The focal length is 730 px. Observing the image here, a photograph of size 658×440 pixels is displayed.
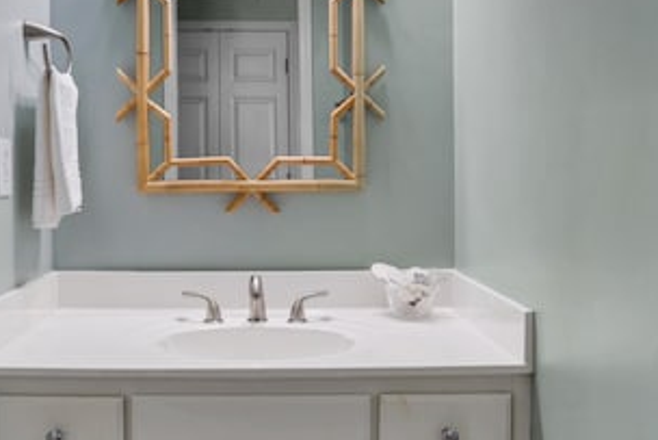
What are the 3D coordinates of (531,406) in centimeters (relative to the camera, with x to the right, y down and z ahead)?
(36, 34, 140)

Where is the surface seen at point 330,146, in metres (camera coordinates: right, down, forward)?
(0.00, -0.19, 1.89)

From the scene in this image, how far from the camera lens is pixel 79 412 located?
1.31 m

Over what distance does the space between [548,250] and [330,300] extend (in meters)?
0.73

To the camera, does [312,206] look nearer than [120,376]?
No

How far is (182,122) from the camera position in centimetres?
185

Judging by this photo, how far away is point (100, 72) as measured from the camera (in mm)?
1841

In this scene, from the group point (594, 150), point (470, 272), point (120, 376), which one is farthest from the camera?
point (470, 272)

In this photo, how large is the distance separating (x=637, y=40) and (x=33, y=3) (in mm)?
1327

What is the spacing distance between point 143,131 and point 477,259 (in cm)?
88

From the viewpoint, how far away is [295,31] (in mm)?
1862

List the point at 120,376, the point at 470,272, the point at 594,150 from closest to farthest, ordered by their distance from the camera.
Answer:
the point at 594,150 → the point at 120,376 → the point at 470,272

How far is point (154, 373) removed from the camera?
4.30 feet

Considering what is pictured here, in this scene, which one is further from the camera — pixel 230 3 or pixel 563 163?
pixel 230 3

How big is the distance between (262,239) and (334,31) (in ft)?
1.86

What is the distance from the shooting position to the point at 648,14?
93 centimetres

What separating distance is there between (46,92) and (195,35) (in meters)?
0.43

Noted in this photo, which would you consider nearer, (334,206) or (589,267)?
(589,267)

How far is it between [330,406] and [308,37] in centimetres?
96

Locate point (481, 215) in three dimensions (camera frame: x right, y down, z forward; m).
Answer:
(0.34, -0.01, 1.69)

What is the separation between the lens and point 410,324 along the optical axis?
1.75m

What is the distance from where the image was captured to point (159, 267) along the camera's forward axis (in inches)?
73.9

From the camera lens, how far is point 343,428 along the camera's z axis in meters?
1.36
